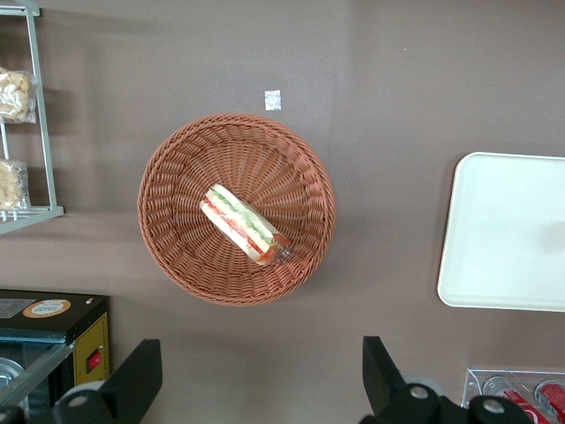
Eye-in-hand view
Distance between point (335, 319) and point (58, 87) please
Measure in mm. ~592 mm.
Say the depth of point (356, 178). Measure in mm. ~560 mm.
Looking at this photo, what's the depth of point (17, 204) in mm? ~490 mm.
